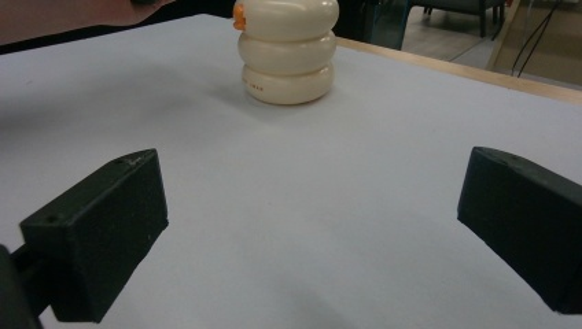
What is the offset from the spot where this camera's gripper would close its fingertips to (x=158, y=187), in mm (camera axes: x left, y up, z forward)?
(47, 0, -26)

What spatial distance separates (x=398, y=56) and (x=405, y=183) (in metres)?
0.334

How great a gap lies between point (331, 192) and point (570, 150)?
20.4 centimetres

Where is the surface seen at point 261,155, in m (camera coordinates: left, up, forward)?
(0.024, 0.007, 0.248)

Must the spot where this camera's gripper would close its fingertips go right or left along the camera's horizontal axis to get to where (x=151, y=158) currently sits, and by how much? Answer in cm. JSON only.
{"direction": "left", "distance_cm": 4.7}

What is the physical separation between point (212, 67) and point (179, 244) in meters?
0.291

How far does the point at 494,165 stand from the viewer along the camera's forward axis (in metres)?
0.079

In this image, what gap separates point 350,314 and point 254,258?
6.0 centimetres

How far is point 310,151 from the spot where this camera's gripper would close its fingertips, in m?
0.140

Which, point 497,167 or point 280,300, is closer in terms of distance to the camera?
point 497,167

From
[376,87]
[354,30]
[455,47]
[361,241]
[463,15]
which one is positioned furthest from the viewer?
[463,15]

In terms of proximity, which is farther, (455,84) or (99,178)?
(455,84)

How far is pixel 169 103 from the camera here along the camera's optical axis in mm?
325

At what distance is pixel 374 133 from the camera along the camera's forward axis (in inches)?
10.63

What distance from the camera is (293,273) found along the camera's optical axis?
0.163 m

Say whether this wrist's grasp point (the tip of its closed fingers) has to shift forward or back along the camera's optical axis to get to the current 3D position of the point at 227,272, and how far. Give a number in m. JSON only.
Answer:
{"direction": "forward", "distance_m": 0.052}

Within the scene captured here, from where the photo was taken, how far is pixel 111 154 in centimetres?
25.3

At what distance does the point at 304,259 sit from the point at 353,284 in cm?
3.0

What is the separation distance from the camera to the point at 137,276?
16.3 centimetres

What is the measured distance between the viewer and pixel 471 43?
2.684 metres

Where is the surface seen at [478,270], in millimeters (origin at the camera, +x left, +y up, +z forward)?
(-102, -58, 161)

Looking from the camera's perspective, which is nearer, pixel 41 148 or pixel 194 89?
pixel 41 148

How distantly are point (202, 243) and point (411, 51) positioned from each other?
278.5 cm

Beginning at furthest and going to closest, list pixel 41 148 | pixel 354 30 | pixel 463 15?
pixel 463 15, pixel 354 30, pixel 41 148

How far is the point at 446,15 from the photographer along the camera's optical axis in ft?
11.475

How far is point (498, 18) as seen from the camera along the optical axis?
314.7 cm

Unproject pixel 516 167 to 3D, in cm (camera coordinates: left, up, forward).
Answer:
(-5.7, -0.1, 7.4)
